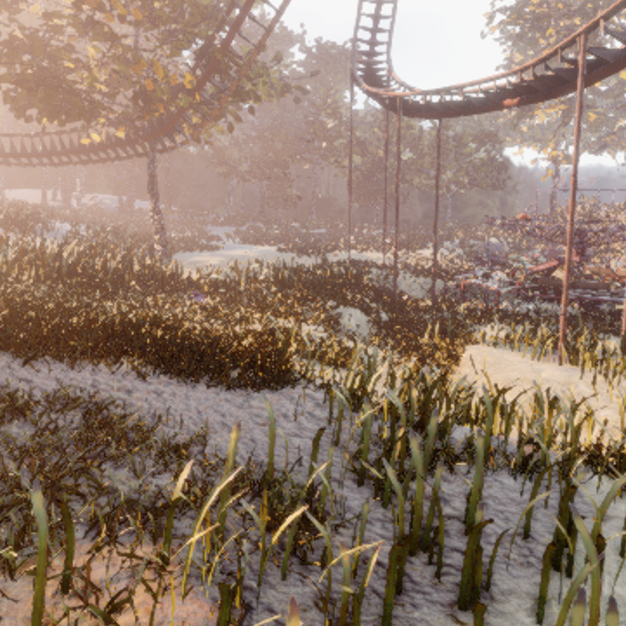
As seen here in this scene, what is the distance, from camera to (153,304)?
18.8m

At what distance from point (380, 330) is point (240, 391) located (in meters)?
12.9

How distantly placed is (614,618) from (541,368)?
499 inches

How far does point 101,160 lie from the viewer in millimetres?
33786

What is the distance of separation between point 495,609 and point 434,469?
271 centimetres

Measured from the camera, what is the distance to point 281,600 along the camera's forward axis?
4.37 meters

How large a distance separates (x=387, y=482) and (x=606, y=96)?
8188 centimetres

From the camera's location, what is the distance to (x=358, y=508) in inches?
236

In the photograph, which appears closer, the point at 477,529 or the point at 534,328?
the point at 477,529

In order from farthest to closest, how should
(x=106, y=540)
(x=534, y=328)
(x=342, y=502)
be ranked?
(x=534, y=328) > (x=342, y=502) > (x=106, y=540)

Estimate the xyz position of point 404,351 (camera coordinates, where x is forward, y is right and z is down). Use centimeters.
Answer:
(1969, 323, 129)

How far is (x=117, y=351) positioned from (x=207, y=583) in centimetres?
656

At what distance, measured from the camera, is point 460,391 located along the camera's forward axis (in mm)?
11294

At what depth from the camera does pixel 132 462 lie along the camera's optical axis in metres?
5.95

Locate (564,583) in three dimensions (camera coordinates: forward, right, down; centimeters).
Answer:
(510, 223, 238)

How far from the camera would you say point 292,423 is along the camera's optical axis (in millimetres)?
8321

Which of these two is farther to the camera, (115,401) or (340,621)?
(115,401)

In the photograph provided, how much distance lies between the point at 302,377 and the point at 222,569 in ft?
22.0

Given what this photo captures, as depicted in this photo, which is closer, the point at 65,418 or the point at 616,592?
the point at 616,592

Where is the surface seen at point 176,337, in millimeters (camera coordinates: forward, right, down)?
(12082, -2982, 496)

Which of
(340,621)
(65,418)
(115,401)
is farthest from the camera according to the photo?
(115,401)

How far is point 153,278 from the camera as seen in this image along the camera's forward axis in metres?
23.7

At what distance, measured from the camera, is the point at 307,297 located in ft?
70.0
